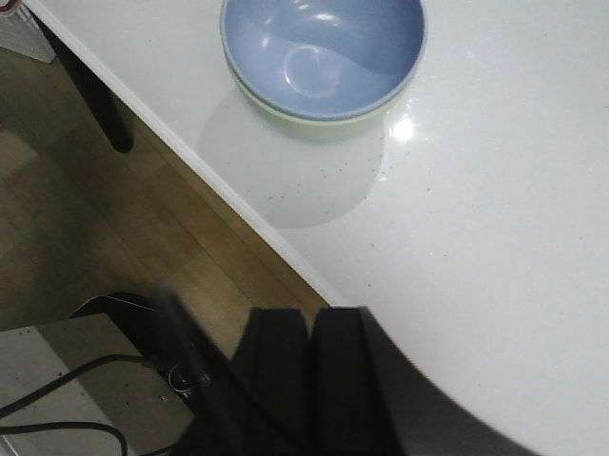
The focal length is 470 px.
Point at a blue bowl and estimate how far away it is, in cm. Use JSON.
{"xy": [322, 61], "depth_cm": 35.9}
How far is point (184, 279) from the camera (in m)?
1.121
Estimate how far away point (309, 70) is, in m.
0.356
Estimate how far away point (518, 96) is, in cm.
37.1
